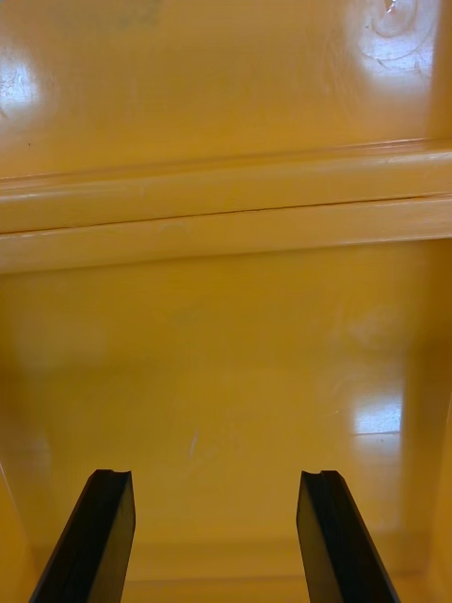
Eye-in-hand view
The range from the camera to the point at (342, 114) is 7.1 inches.
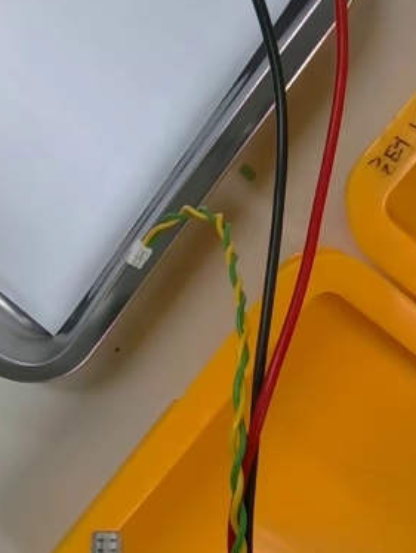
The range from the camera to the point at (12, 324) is 11.8 inches.
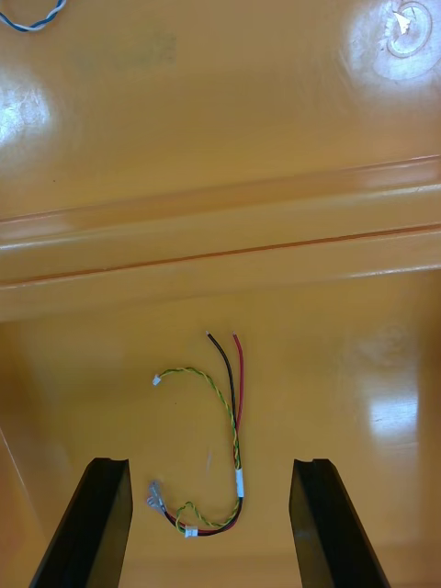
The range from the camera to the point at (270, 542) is 10.4 inches.
